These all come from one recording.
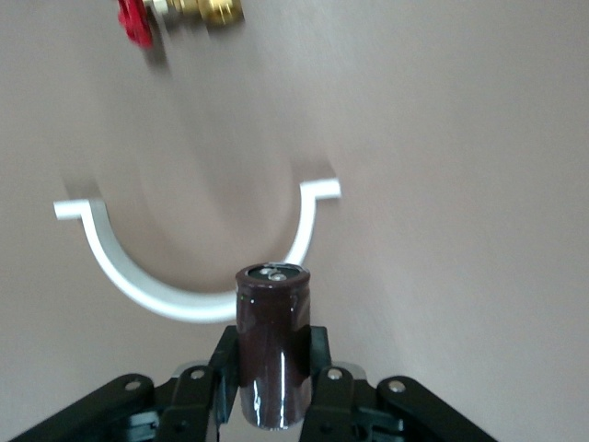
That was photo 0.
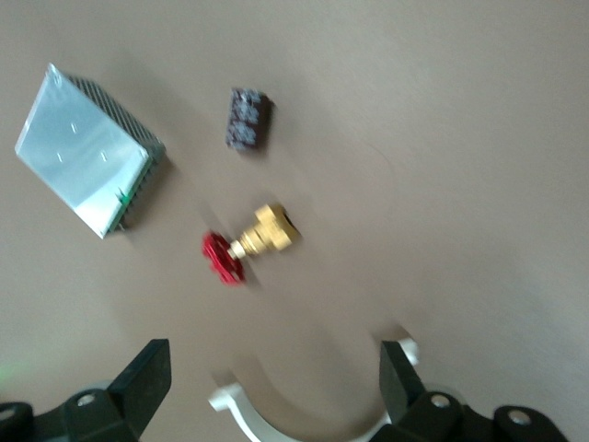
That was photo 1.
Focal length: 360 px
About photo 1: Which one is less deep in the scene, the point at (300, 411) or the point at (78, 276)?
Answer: point at (300, 411)
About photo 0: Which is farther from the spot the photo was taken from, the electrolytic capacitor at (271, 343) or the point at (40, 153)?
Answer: point at (40, 153)
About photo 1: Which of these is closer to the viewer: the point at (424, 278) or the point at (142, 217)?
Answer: point at (424, 278)
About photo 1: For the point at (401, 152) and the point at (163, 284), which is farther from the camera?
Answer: point at (163, 284)
